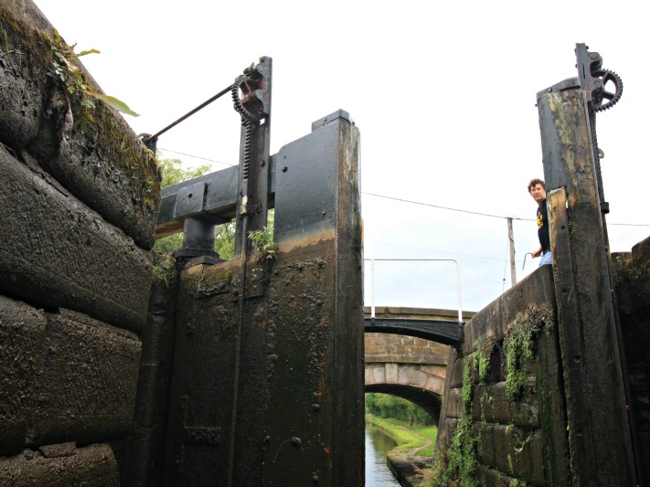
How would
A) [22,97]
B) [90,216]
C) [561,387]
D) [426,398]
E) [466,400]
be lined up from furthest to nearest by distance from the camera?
1. [426,398]
2. [466,400]
3. [561,387]
4. [90,216]
5. [22,97]

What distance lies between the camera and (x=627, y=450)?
385 cm

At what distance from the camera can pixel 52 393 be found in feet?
7.54

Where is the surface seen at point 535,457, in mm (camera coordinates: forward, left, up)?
(4695, -1846, -1879)

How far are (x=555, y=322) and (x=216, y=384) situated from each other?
2836 millimetres

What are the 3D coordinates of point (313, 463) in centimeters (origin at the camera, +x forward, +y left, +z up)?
(360, 8, -148)

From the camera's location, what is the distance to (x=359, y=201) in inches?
171

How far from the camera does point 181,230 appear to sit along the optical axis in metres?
6.21

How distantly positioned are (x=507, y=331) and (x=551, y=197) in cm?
170

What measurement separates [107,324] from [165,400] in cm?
213

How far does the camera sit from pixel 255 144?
488 cm

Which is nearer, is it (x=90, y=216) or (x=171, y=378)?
(x=90, y=216)

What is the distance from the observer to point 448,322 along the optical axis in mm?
10935

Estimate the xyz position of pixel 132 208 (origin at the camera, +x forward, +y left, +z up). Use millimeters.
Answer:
(3083, 1109, 200)

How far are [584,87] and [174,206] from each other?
4.44m

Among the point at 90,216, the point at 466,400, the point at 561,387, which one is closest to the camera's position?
the point at 90,216

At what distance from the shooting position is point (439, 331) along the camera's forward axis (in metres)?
10.9

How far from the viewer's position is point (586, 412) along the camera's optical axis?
3980mm

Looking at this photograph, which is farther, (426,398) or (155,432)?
(426,398)

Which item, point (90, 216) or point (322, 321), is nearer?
point (90, 216)

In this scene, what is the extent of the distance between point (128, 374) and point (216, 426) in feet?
5.05

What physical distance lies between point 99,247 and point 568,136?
12.9ft

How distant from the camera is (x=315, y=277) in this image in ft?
13.1
